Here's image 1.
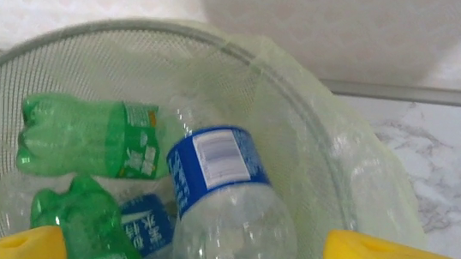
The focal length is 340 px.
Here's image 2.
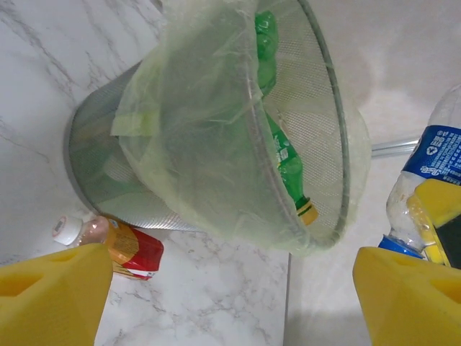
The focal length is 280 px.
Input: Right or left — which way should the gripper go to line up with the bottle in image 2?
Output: left
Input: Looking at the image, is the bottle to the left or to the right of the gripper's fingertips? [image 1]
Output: left
